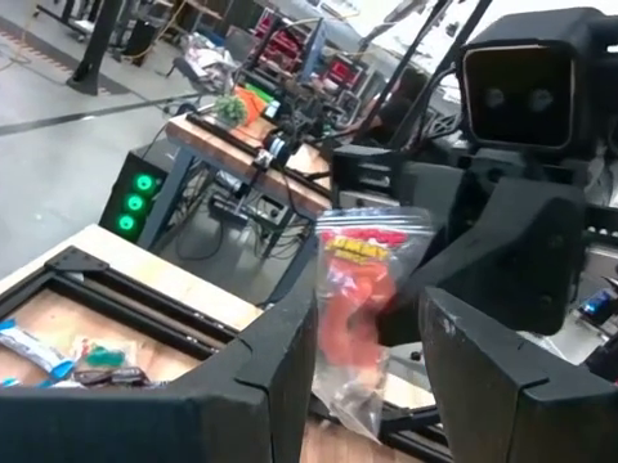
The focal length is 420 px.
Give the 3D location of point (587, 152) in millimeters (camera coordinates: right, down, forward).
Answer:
(110, -31, 156)

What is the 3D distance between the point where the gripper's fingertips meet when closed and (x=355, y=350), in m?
0.016

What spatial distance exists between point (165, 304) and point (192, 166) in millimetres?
1111

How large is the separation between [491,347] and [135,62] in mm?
6494

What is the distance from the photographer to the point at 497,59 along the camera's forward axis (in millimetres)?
153

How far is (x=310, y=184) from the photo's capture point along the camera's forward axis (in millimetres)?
1676

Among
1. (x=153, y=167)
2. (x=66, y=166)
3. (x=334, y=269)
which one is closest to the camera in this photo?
(x=334, y=269)

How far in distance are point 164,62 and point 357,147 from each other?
20.984ft

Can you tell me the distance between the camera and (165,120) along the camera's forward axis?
447.4 centimetres

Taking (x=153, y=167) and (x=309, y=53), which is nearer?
(x=153, y=167)

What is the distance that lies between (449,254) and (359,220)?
1.27 inches

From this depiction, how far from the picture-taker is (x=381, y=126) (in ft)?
7.962

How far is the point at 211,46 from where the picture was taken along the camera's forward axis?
190.71 inches

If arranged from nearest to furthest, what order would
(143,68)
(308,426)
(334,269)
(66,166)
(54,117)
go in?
(334,269) < (308,426) < (66,166) < (54,117) < (143,68)

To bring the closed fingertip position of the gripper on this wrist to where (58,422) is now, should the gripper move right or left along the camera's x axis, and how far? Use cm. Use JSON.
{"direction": "left", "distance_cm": 3.8}

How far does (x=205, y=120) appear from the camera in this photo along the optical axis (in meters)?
1.675

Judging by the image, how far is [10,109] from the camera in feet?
9.530

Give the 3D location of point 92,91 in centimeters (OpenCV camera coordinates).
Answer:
(-202.2, -130.6, 401.4)

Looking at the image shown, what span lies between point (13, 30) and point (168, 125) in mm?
3989

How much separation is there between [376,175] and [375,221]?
9.2cm

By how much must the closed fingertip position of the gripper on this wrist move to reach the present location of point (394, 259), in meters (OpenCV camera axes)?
(0.009, -0.012, 0.014)

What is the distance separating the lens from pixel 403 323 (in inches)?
4.77

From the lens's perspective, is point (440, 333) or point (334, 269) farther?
point (334, 269)

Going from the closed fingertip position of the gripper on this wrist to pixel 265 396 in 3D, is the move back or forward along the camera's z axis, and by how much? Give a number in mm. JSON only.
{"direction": "back", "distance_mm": 52}

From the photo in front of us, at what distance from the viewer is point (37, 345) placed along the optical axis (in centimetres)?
46.5

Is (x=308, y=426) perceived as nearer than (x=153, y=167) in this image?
Yes

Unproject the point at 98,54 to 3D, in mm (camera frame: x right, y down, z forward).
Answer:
(-1928, -1627, 3940)
